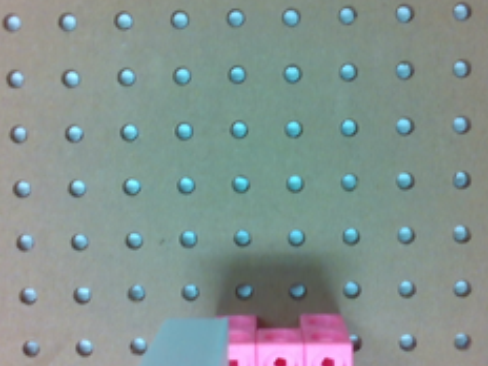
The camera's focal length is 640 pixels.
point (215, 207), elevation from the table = 0.000 m
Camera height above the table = 0.296 m
